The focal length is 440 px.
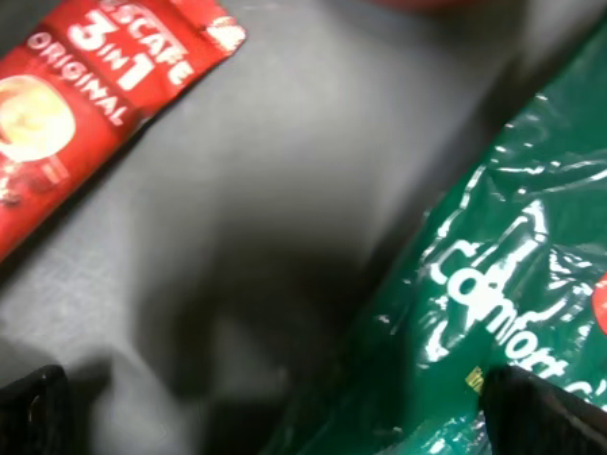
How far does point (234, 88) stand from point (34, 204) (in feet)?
0.174

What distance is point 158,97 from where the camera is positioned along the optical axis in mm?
100

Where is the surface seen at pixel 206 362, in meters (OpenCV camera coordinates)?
(-0.027, 0.038, 0.122)

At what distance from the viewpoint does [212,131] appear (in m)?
0.110

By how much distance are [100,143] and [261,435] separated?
93mm

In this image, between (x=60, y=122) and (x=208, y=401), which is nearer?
(x=60, y=122)

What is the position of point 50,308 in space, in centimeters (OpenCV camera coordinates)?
(-6.6, 2.1, 11.1)

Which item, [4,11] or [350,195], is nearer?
[4,11]

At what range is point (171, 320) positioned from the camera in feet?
0.387

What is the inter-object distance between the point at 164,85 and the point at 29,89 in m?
0.028

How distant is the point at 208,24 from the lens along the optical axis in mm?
103

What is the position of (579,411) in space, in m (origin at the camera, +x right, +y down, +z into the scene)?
(0.045, 0.030, 0.073)

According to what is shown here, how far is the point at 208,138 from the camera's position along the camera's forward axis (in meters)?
0.110

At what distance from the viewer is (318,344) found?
127mm

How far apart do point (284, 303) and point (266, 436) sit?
4.2 centimetres

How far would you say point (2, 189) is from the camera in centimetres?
8.7

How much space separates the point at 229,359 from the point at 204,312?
16 millimetres

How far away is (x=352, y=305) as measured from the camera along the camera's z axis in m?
0.126

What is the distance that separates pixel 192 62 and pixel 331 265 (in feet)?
0.207

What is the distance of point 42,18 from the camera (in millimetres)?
91

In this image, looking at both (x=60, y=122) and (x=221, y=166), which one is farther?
(x=221, y=166)
